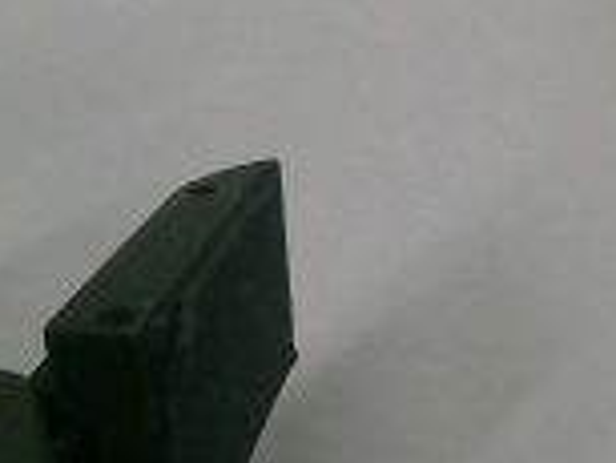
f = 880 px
Compute the depth of the spot at pixel (473, 155) in camera coordinates. Use cm. Just the number.
Answer:
16.7
Find the distance between the spot at pixel (102, 150) and the camera. Use cm. Just the number.
Answer:
15.2
what depth is the spot at pixel (545, 171) at
Use cm. Just the number.
Answer:
16.8
How far away from the viewer does the spot at pixel (384, 106) sit in cm? Just the number.
Answer:
16.9
Using depth, how far is the spot at pixel (473, 155) from the spot at pixel (303, 66) in cm? Just the number.
Answer:
3.7
What depth does the camera see the spot at pixel (303, 66) at in cm? Just the number.
Answer:
17.1
In the actual world, the spot at pixel (545, 171) is how far from the spot at pixel (448, 58) in cm? Just the number.
Answer:
3.2
